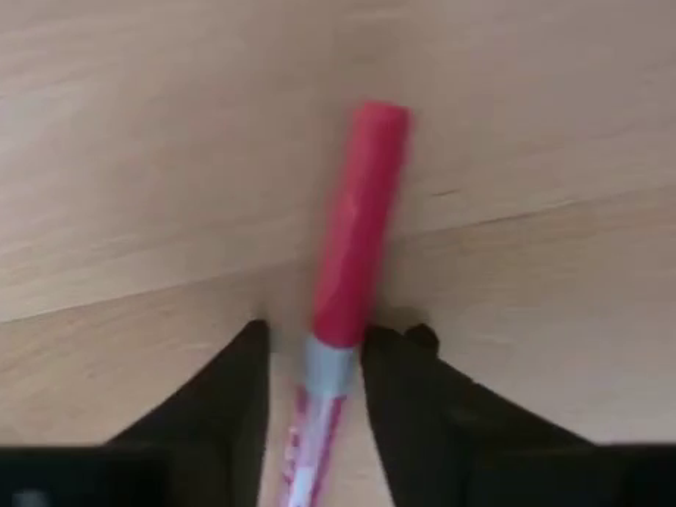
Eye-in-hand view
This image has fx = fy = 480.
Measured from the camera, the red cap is 8.1 centimetres away.
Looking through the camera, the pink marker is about 7.5 centimetres away.
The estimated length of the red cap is 4.3 centimetres.
